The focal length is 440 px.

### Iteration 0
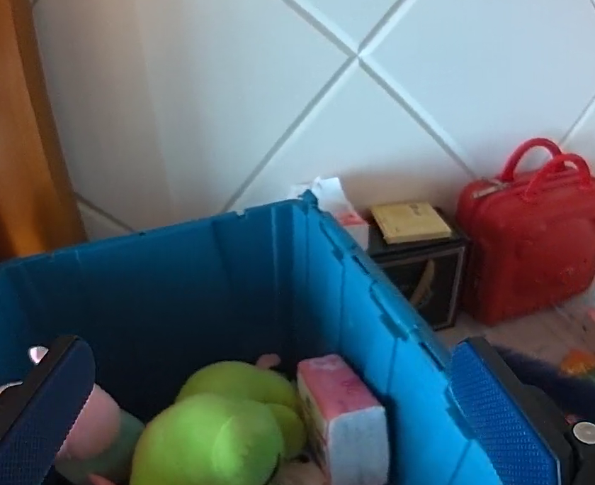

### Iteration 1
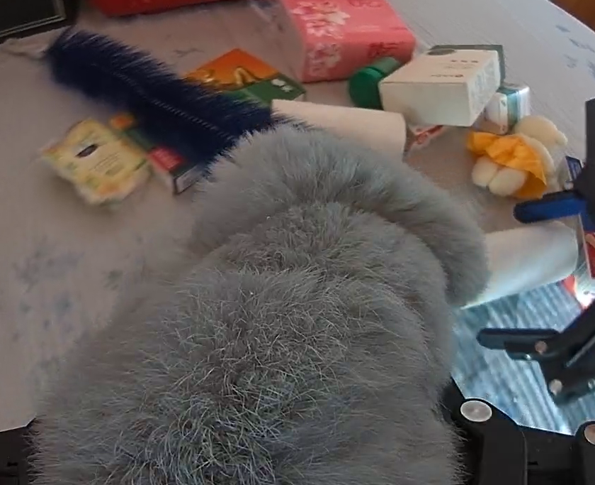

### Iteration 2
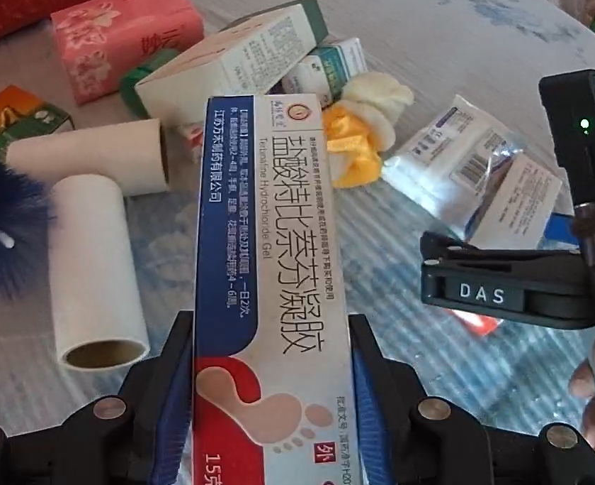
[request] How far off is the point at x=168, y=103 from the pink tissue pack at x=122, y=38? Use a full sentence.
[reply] The point at x=168, y=103 lies at a distance from the pink tissue pack at x=122, y=38 of about 8.9 centimetres.
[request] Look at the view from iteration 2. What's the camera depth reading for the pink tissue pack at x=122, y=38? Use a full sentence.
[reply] The camera sees the pink tissue pack at x=122, y=38 at a depth of 28.3 centimetres.
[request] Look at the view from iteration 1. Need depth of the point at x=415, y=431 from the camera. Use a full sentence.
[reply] The z-distance from the camera to the point at x=415, y=431 is 6.4 centimetres.
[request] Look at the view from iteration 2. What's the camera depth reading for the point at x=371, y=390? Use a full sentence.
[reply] Measured from the camera, the point at x=371, y=390 is 8.9 centimetres away.
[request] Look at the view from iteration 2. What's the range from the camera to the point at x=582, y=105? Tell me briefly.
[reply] The point at x=582, y=105 sits 13.3 centimetres from the camera.
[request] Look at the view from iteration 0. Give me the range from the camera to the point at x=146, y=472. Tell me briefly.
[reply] The point at x=146, y=472 sits 29.0 centimetres from the camera.
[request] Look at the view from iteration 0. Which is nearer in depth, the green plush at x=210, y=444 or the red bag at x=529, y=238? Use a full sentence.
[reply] Between the green plush at x=210, y=444 and the red bag at x=529, y=238, the one closer to the camera is the green plush.
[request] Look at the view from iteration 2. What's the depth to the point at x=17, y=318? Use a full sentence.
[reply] The range from the camera to the point at x=17, y=318 is 21.5 centimetres.
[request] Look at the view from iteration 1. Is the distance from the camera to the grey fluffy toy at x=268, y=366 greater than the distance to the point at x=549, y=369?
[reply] No
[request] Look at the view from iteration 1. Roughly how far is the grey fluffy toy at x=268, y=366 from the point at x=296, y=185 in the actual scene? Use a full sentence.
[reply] The distance of the grey fluffy toy at x=268, y=366 from the point at x=296, y=185 is about 4.3 centimetres.
